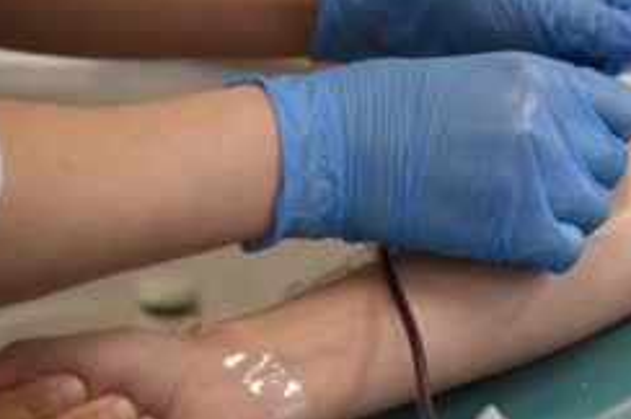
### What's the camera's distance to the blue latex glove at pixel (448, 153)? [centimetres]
Close to 95.3 centimetres.

